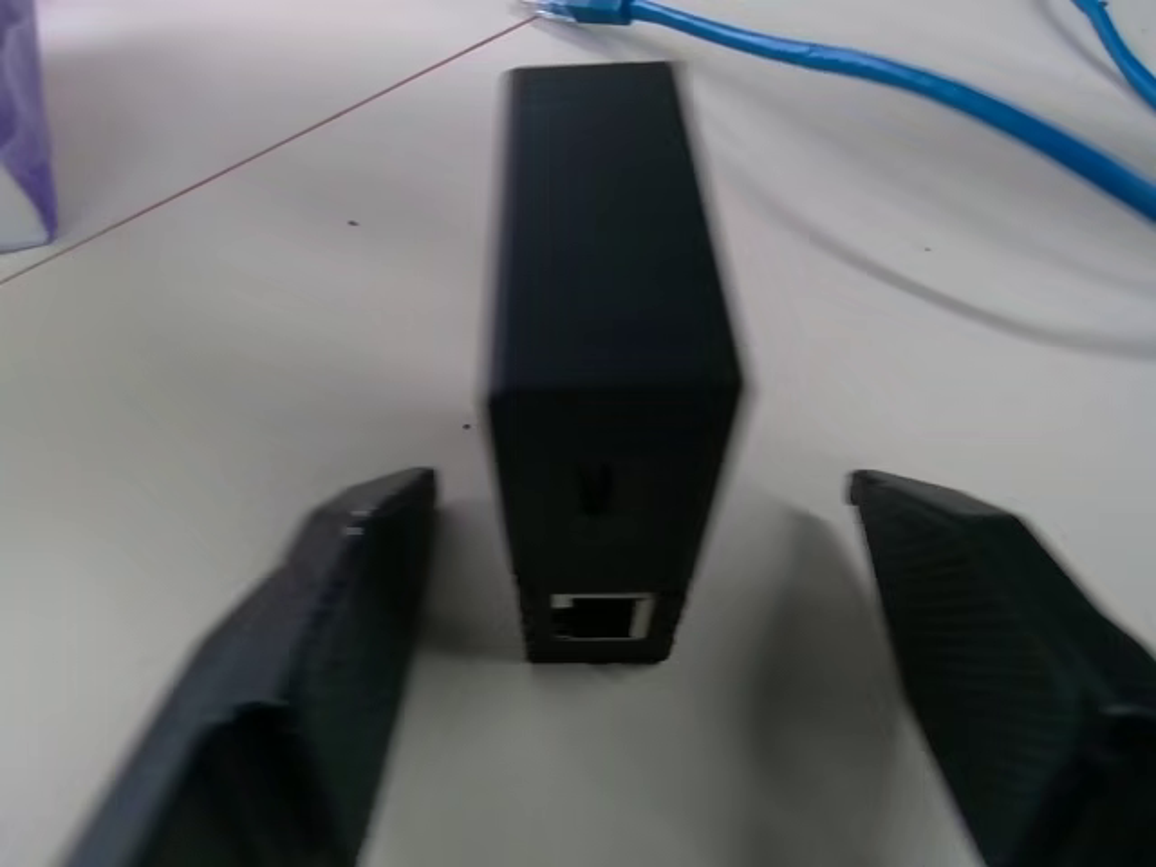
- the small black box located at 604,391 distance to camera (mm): 57
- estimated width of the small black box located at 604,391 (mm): 20
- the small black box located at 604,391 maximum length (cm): 7.1
